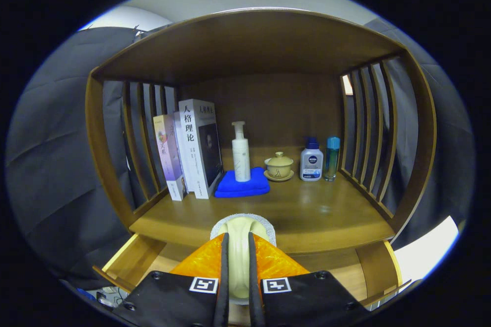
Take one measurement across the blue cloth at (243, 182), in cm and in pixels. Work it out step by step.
Physical size ≈ 12.7 cm
Edges: (217, 186), (267, 179)
Size in the image = √((267 - 217)² + (186 - 179)²) = 50 px
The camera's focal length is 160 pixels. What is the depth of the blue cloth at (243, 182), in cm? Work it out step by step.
Depth = focal length · physical size / size in the image = 160 · 12.7 / 50 = 40.6 cm
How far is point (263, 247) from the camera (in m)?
0.108
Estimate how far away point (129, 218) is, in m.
0.276
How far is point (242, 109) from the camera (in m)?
0.470
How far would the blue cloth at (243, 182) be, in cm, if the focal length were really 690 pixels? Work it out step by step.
Depth = focal length · physical size / size in the image = 690 · 12.7 / 50 = 175.3 cm
